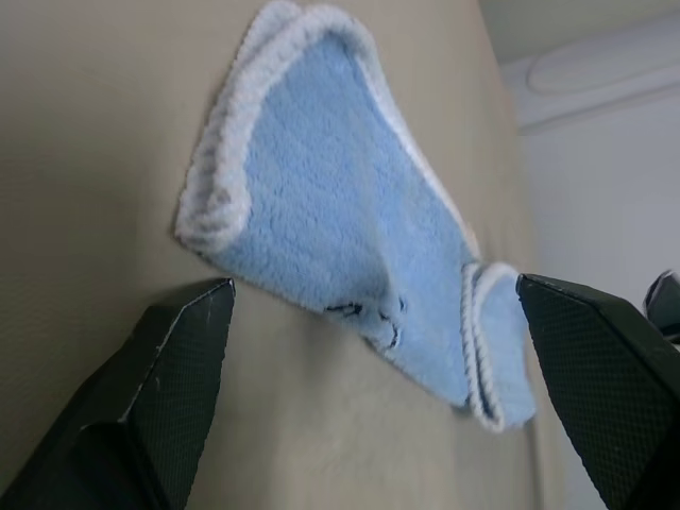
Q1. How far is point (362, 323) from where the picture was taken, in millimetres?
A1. 137

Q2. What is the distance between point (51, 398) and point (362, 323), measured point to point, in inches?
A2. 3.5

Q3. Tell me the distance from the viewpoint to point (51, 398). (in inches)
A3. 2.6

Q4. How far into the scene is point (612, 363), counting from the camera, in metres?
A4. 0.067

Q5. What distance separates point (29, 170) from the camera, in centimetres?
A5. 6.6

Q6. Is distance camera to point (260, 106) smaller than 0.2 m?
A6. Yes

